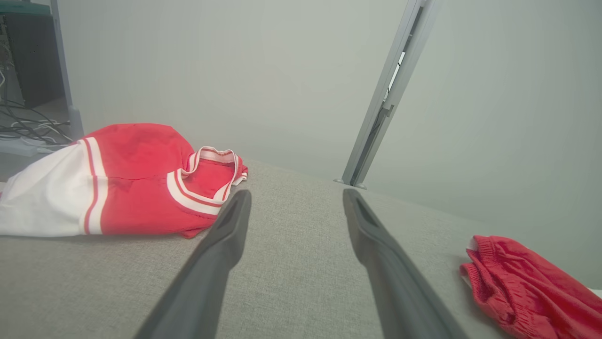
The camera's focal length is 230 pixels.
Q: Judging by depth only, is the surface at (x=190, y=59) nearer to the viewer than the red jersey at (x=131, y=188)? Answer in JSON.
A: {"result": false}
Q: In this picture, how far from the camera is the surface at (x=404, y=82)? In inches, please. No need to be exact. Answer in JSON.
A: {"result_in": 23}
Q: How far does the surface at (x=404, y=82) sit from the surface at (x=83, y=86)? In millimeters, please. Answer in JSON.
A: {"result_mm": 966}
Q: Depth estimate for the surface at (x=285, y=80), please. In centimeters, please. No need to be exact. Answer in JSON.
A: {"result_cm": 62}
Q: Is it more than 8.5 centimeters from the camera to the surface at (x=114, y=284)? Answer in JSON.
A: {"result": true}
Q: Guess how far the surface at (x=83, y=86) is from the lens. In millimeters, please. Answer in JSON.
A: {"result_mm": 696}
